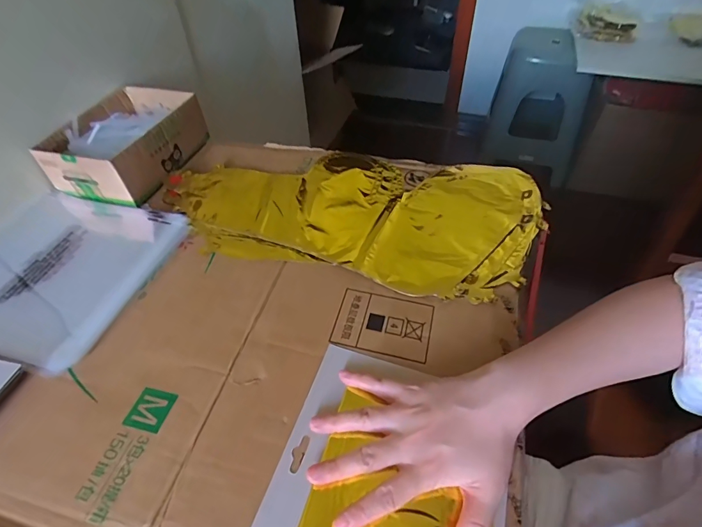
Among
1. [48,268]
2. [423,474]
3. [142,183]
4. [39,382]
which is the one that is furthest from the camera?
[142,183]

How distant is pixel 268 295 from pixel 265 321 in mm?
30

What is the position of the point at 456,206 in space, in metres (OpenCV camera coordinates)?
(0.129, -0.070, 0.495)

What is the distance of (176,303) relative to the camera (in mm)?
412

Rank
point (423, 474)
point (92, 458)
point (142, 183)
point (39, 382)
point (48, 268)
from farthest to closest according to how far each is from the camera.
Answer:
point (142, 183)
point (48, 268)
point (39, 382)
point (92, 458)
point (423, 474)

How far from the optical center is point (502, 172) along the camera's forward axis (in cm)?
55.9

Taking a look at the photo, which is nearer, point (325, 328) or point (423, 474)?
point (423, 474)

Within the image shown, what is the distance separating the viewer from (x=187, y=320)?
15.64 inches

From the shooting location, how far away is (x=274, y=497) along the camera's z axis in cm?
29.1

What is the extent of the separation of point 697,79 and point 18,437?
7.537 feet

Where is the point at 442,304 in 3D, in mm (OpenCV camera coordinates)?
(90, 41, 402)

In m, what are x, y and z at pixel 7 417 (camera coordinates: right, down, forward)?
(-0.286, 0.129, 0.338)

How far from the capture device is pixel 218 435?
12.55 inches

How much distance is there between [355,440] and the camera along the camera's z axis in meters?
0.32

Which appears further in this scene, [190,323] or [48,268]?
[48,268]

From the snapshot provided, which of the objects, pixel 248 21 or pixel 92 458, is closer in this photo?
pixel 92 458

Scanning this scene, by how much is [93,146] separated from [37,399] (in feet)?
1.07

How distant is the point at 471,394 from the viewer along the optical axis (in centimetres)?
30.3

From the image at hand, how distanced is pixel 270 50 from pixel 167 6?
66.9 centimetres

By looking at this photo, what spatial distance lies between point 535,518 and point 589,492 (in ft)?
0.20

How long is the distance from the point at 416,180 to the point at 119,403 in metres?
0.42

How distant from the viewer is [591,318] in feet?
1.12

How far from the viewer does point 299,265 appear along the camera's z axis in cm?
43.4
